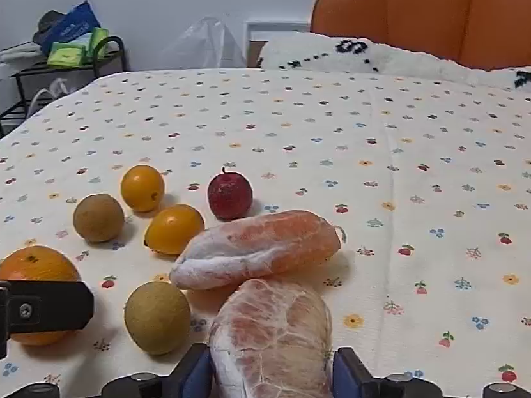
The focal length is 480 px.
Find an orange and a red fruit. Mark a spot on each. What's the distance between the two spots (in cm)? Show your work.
Orange: pixel (36, 260), depth ≈ 17.7 cm
Red fruit: pixel (230, 194), depth ≈ 24.4 cm
Offset across the image ≈ 8.1 cm
Depth offset = 24.4 - 17.7 = 6.7 cm
Total distance = √(offset across the image² + depth offset²) = √(8.1² + 6.7²) = 10.5 cm
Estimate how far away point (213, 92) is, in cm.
40.9
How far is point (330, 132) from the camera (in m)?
0.333
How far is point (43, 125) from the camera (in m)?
0.382
